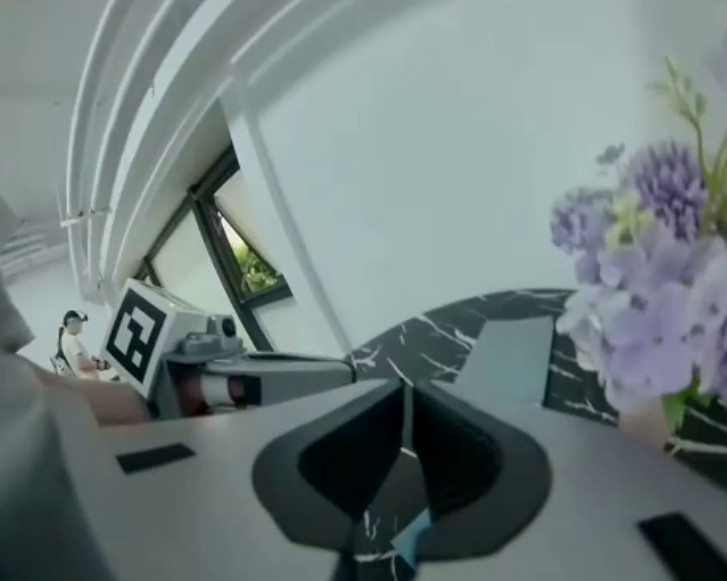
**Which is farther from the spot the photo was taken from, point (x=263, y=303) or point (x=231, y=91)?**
point (x=263, y=303)

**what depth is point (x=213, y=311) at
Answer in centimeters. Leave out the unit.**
195.8

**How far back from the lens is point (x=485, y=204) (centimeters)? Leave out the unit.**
56.3

